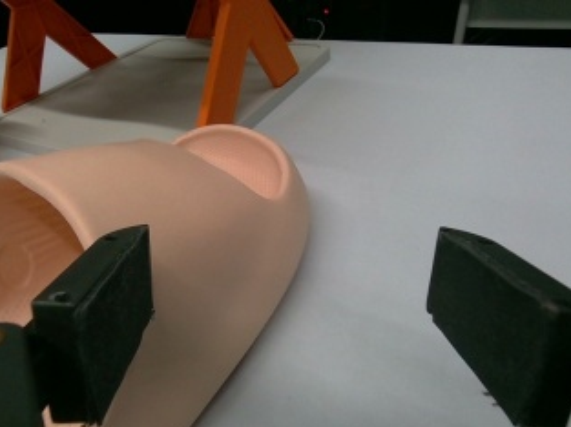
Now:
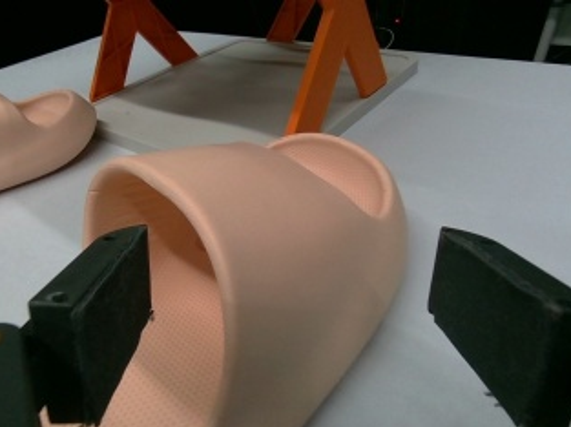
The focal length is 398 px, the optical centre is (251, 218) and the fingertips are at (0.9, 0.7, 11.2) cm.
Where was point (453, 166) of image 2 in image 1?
[360, 146]
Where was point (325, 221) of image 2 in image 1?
[215, 207]
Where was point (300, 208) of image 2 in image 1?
[188, 197]
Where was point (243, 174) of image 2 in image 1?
[129, 169]
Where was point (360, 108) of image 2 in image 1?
[274, 98]
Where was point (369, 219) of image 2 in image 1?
[264, 202]
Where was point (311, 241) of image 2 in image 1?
[198, 228]
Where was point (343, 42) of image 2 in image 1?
[246, 35]
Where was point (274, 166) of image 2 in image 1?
[165, 160]
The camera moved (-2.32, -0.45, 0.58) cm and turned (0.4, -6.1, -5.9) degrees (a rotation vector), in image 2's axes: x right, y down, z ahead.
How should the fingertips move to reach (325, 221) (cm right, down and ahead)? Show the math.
In image 1: (215, 207)
Lens distortion: small
Corrected for the turn = (215, 207) rotated by (-0.4, 6.1, 5.9) degrees = (259, 208)
Parallax in x = 259 - 325 = -66 px
Pixels from centre = 259 - 251 = 8 px
Depth = (focal length · move right - pixels from centre · move ahead) / parallax = (398 · (-2.32) - 8 · 0.58) / (-66) = (-923.36 - 4.64) / (-66) = -928 / (-66) = 14.1 cm
Right of the camera = (x - centre x) · depth / focal length = (325 - 251) · 14.1 / 398 = 2.6 cm
Down from the camera = (y - centre y) · depth / focal length = (221 - 218) · 14.1 / 398 = 0.1 cm
Offset = (right, down, depth) - fingertips = (2.6, 0.1, 14.1) - (0.9, 0.7, 11.2) = (1.7, -0.6, 2.9) cm
Is that point where the fingertips would close? no
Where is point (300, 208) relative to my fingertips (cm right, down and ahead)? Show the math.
In image 1: (188, 197)
Lens distortion: small
Corrected for the turn = (188, 197) rotated by (-0.4, 6.1, 5.9) degrees = (233, 196)
Parallax in x = 233 - 300 = -67 px
Pixels from centre = 233 - 251 = -18 px
Depth = (focal length · move right - pixels from centre · move ahead) / parallax = (398 · (-2.32) - (-18) · 0.58) / (-67) = (-923.36 - (-10.44)) / (-67) = -912.92 / (-67) = 13.6 cm
Right of the camera = (x - centre x) · depth / focal length = (300 - 251) · 13.6 / 398 = 1.7 cm
Down from the camera = (y - centre y) · depth / focal length = (208 - 218) · 13.6 / 398 = -0.3 cm
Offset = (right, down, depth) - fingertips = (1.7, -0.3, 13.6) - (0.9, 0.7, 11.2) = (0.8, -1.0, 2.4) cm
Is that point where the fingertips would close? no
